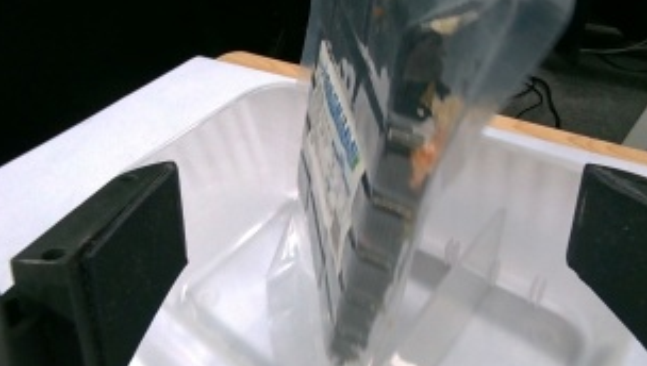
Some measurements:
- Compute the depth of pixel (254, 37) in camera coordinates.
- ~143.5 centimetres
- From the camera, how far is pixel (88, 181)?
- ~41.7 centimetres
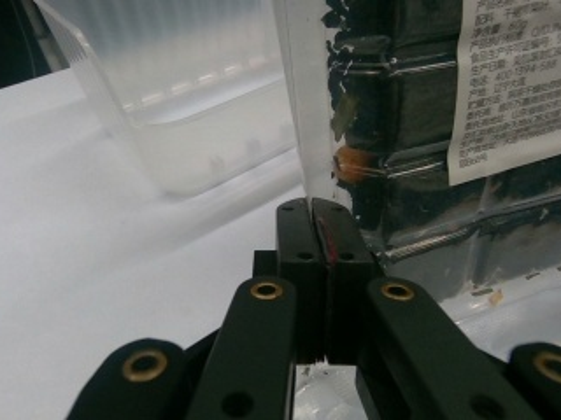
- Compute the depth of pixel (463, 21) in camera coordinates.
- ~8.2 centimetres
- From the camera, how far is the white label at pixel (549, 79)?
- ~9.3 centimetres
